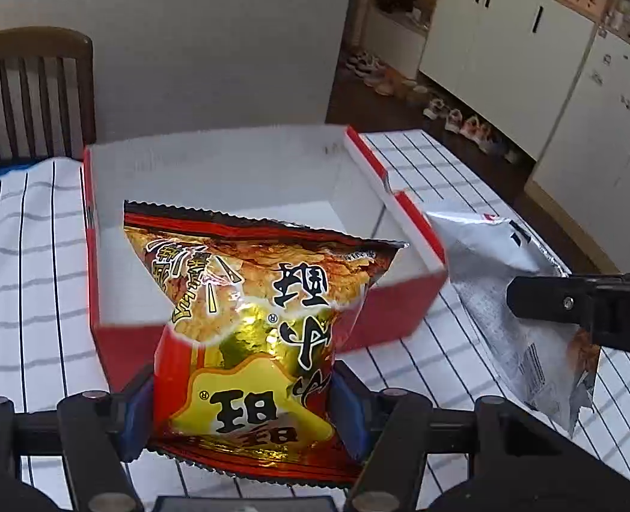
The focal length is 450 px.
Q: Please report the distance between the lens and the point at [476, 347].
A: 17.0 inches
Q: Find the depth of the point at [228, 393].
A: 4.5 inches
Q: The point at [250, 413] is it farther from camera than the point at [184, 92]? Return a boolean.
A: false
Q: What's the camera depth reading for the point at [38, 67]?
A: 33.1 inches
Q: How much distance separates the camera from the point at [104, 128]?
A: 43.5 inches
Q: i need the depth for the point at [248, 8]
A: 42.2 inches
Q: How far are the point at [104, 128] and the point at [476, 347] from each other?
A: 43.0 inches
